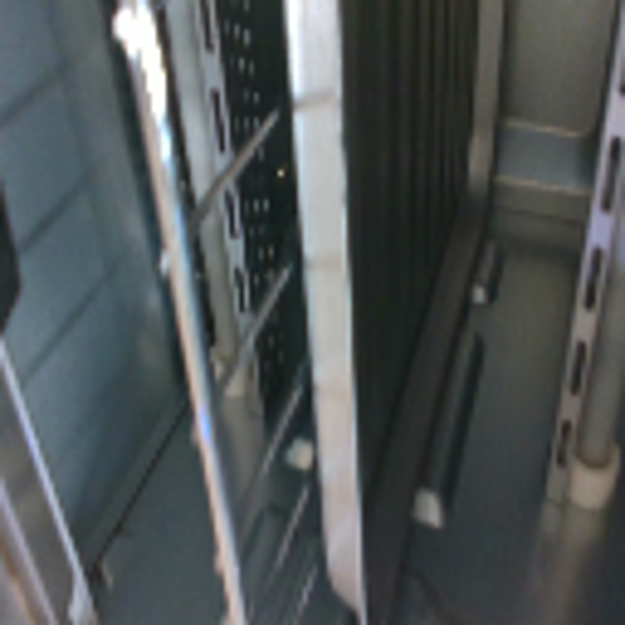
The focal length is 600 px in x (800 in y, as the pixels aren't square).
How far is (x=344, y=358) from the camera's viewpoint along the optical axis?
128mm

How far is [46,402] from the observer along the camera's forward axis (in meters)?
0.184

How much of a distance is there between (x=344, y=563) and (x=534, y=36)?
21.8cm

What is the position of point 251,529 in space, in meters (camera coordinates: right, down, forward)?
(-0.021, 0.056, 0.206)

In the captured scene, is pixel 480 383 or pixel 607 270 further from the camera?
pixel 480 383

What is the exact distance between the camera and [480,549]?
0.647 ft

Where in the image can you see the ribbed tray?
(402,222)

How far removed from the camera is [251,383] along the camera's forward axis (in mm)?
233

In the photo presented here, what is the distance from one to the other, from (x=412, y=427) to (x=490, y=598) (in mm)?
46

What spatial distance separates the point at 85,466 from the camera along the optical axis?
0.662ft

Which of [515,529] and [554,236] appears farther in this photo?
[554,236]

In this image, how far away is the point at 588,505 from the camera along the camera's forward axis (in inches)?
8.07

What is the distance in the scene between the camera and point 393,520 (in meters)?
0.180

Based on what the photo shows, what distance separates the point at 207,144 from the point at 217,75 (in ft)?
0.069

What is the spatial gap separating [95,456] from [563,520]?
0.519 feet

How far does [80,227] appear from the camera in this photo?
0.622 feet

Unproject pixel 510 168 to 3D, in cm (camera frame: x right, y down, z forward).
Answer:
(9.6, -5.2, 29.7)
